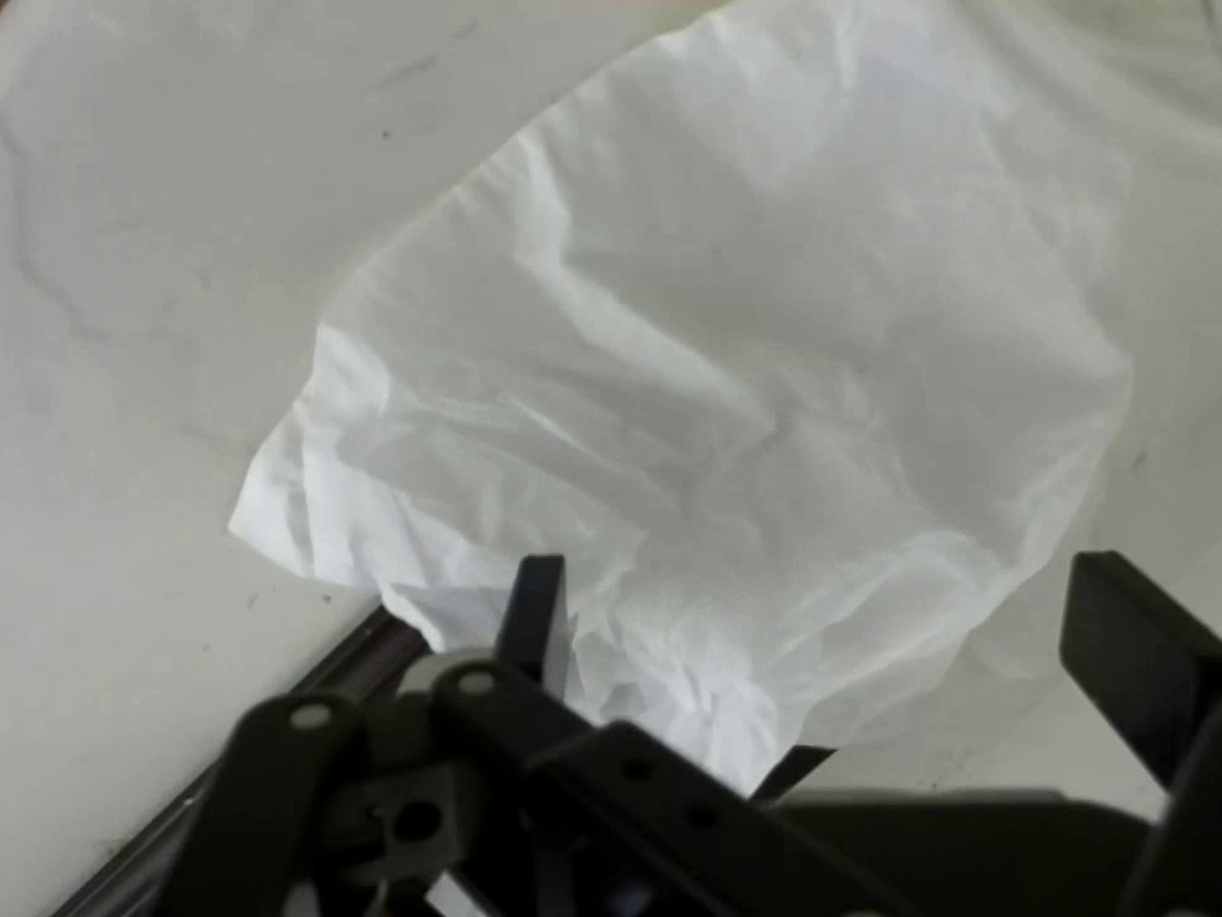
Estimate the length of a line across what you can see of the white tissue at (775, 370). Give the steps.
Actual size ≈ 13.4 cm
Endpoints: (447, 195), (1065, 526)
Size in the image = √((1065 - 447)² + (526 - 195)²) = 701 px
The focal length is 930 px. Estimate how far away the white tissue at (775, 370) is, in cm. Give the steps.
Depth = focal length × actual size / size in the image = 930 × 13.4 / 701 = 17.8 cm
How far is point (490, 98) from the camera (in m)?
0.15
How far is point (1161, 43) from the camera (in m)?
0.18
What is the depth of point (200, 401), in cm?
16.1
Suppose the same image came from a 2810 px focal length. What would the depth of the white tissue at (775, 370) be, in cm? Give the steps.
Depth = focal length × actual size / size in the image = 2810 × 13.4 / 701 = 53.7 cm
